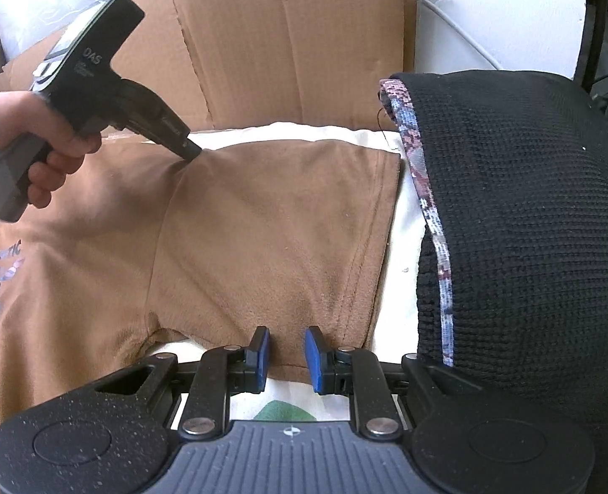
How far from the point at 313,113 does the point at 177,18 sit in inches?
8.45

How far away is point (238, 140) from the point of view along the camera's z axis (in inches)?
12.81

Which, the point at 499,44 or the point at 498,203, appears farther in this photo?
the point at 499,44

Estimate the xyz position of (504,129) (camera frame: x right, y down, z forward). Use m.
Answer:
(0.094, -0.056, 0.117)

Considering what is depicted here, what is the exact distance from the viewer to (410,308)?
0.179m

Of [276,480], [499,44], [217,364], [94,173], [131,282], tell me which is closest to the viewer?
[276,480]

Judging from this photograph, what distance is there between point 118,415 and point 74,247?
230 millimetres

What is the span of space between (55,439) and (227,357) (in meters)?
0.062

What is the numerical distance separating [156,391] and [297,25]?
340 millimetres

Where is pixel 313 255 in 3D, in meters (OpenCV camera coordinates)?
(0.006, 0.006, 0.210)

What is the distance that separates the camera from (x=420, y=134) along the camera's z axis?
126mm

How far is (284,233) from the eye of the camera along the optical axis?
225mm

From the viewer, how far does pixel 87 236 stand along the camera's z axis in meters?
0.227

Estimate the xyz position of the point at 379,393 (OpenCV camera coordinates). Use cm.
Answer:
(2.0, 3.8, 7.4)

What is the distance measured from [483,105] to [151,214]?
25.6 cm

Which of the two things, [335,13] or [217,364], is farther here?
[335,13]

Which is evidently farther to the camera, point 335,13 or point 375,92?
point 375,92

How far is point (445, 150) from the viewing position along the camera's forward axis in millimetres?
119

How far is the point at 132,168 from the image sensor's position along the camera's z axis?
301 mm

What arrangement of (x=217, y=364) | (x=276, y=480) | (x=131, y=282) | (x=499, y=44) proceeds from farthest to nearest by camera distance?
(x=499, y=44), (x=131, y=282), (x=217, y=364), (x=276, y=480)

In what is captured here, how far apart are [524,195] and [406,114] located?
67 mm

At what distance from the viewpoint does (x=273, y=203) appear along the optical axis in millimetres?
246

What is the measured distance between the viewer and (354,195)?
0.807 ft
